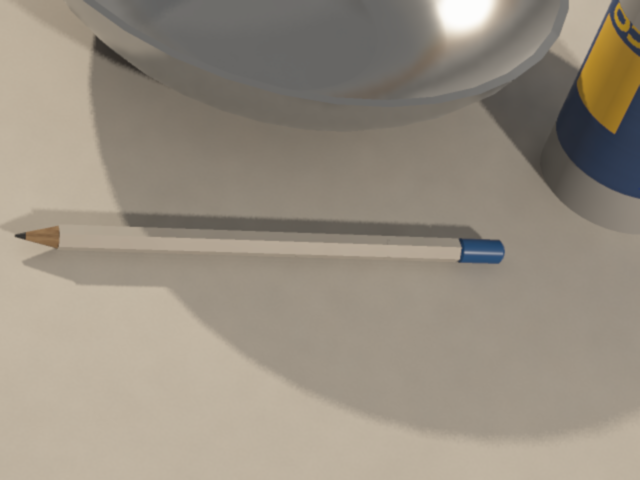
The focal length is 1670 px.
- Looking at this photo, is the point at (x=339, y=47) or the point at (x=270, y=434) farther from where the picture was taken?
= point at (x=339, y=47)
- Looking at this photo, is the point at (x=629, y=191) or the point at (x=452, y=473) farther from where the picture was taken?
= point at (x=629, y=191)
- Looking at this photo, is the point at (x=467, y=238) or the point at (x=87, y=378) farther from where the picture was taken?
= point at (x=467, y=238)
